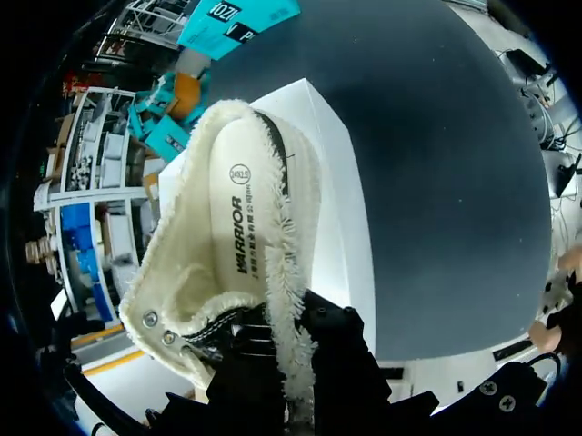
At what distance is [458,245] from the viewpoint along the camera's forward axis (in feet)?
0.631

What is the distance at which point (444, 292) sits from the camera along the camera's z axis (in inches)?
8.02

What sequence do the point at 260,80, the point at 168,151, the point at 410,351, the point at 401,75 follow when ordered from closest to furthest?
the point at 401,75, the point at 410,351, the point at 260,80, the point at 168,151

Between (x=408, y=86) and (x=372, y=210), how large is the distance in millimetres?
205

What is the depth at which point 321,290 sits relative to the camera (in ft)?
0.470

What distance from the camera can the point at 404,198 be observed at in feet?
0.747

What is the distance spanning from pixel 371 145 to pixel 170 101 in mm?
1553

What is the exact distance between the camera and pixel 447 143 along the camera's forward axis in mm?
186

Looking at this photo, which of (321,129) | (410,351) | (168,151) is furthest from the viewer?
(168,151)

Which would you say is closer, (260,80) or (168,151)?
(260,80)

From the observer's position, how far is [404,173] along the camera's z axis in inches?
8.80

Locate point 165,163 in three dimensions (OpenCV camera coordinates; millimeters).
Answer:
(-1039, -480, 1222)

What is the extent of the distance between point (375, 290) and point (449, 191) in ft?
0.582

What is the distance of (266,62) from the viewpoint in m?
0.308

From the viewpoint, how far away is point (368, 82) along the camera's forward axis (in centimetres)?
22.5

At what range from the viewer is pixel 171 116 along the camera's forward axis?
1.150 m

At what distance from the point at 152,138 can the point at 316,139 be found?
1.510 metres

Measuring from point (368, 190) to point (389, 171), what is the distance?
41mm

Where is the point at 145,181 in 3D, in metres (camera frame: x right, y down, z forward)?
(-1.372, -0.382, 1.316)

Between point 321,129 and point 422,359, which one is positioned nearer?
point 321,129

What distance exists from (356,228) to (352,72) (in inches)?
10.33

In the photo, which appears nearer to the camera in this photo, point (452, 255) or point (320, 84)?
point (452, 255)

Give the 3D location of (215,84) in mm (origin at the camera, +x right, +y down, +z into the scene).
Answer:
(-221, -377, 388)
